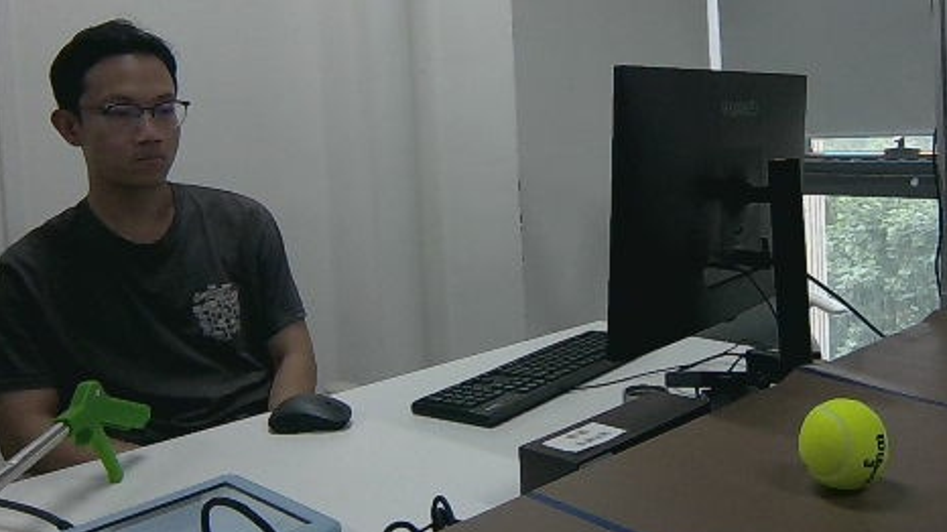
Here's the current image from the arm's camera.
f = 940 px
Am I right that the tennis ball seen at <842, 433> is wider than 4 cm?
yes
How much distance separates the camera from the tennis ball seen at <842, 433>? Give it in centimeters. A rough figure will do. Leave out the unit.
72
